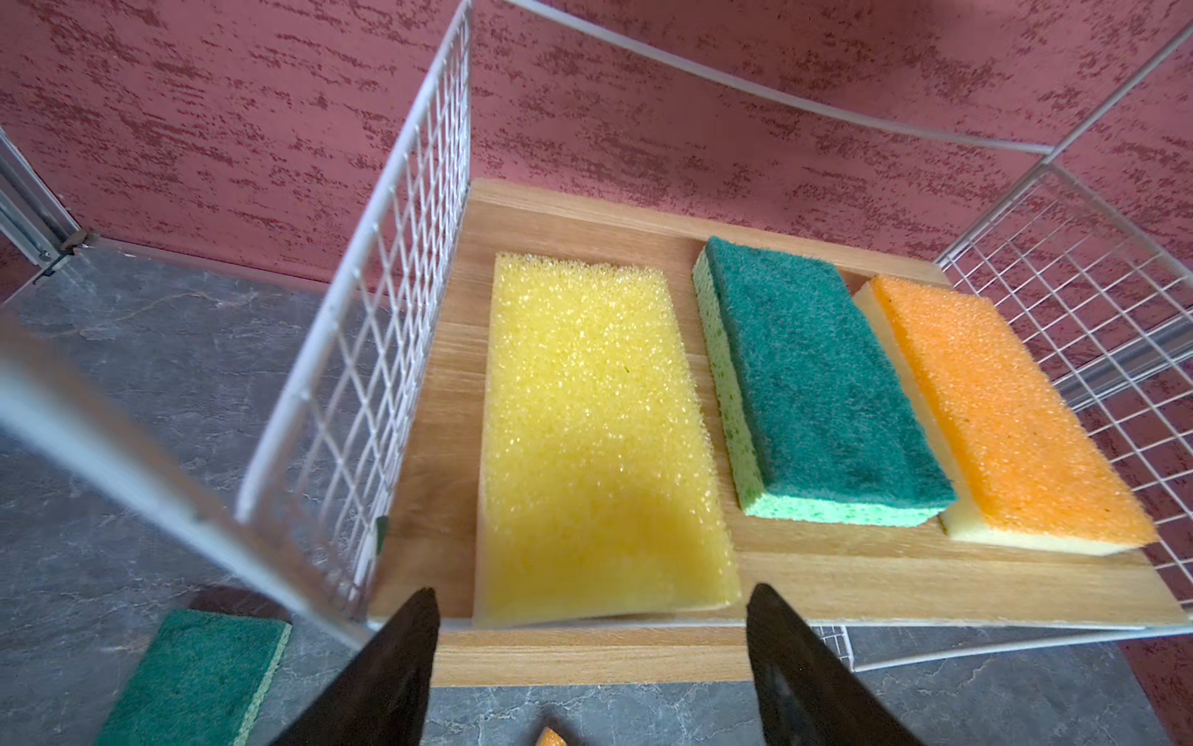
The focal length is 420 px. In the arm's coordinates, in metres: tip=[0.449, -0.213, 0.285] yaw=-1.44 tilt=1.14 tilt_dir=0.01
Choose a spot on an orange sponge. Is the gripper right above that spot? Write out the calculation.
Orange sponge: at (1007, 414)
Where the gripper would land: (580, 619)
Error right in the picture ≈ 0.175 m
Error up in the picture ≈ 0.072 m
Picture right, in the arm's axes = (cos(yaw), sin(yaw)) = (cos(-1.44), sin(-1.44)) = (0.130, -0.991)
Picture up, in the arm's axes = (-sin(yaw), cos(yaw)) = (0.991, 0.130)
Move = error right × picture right + error up × picture up = 0.175 × (0.130, -0.991) + 0.072 × (0.991, 0.130) = (0.094, -0.164) m
Target = tip + move = (0.449, -0.213) + (0.094, -0.164) = (0.543, -0.377) m
Length of the move = √(0.094² + (-0.164)²) = 0.189 m
Lined up (within 0.02 m)? 0.189 ≥ 0.02, so no
